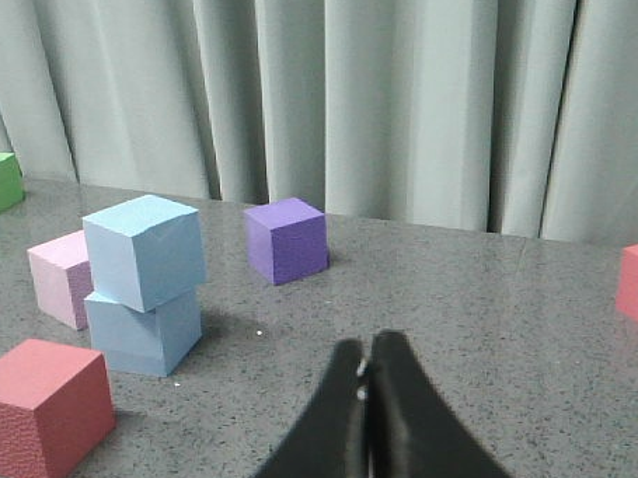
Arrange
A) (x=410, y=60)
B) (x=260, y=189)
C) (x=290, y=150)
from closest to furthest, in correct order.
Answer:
(x=410, y=60) → (x=290, y=150) → (x=260, y=189)

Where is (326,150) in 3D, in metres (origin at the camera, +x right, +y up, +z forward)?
(0.009, 0.111, 0.862)

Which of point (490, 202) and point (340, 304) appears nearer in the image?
point (340, 304)

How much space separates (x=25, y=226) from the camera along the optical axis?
82.7cm

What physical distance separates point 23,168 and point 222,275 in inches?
17.45

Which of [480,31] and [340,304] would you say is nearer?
[340,304]

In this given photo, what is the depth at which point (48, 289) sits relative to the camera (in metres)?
0.624

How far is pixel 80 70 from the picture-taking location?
907mm

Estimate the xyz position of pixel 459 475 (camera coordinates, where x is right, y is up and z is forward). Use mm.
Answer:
(15, -25, 73)

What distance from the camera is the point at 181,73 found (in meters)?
0.851

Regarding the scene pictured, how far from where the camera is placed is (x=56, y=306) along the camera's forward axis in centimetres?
62.3

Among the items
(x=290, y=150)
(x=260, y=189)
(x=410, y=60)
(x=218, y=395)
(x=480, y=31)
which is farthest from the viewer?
(x=260, y=189)

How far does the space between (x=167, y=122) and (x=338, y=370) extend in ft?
2.659

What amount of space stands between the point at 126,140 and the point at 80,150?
84 millimetres

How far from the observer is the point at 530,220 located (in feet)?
2.443

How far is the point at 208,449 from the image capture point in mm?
469

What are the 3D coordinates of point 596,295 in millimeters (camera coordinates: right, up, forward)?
(254, -51, 623)

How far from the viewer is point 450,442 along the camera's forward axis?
80mm

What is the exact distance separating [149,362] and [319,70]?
42.3cm

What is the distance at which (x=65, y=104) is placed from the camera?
936 mm

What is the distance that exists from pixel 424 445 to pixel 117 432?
448 millimetres

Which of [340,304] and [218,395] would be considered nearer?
[218,395]

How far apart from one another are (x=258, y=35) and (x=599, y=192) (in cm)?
41.6
